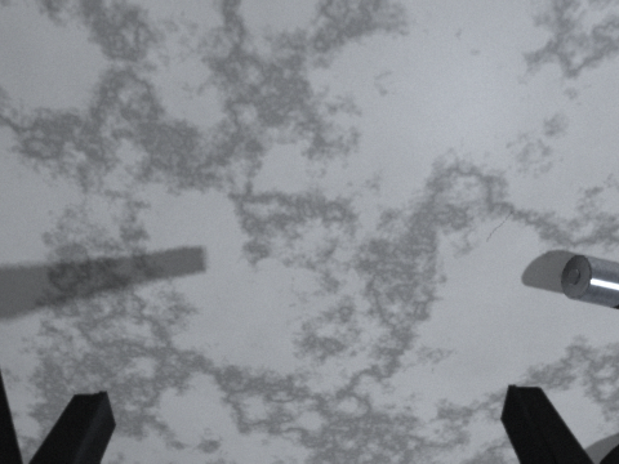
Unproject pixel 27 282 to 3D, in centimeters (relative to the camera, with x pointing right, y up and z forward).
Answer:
(-13.6, -2.5, 24.1)

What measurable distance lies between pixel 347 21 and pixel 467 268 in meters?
0.125

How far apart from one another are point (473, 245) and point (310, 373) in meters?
0.110

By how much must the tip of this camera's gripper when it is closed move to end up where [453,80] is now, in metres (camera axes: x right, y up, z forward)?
(0.057, 0.105, 0.064)

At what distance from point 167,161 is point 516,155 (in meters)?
0.148

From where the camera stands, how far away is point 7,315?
0.250m

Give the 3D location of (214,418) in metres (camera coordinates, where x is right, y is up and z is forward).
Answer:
(-0.054, -0.106, 0.284)

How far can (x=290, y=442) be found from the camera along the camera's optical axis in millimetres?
293

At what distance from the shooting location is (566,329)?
25.3cm

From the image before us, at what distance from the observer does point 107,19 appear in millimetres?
186

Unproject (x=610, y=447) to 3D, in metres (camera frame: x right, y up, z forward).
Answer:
(0.179, -0.129, 0.294)

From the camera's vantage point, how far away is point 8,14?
0.185 meters

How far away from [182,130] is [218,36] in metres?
0.041

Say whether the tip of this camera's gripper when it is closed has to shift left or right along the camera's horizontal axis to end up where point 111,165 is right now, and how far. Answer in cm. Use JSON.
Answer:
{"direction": "left", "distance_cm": 8.4}

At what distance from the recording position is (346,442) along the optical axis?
29.3 centimetres

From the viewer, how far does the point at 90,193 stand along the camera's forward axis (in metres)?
0.219

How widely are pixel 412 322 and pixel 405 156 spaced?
8.9cm

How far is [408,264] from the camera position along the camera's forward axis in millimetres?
235

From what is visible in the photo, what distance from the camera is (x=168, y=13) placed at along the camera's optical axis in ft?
0.605

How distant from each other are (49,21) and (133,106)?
4.1 centimetres
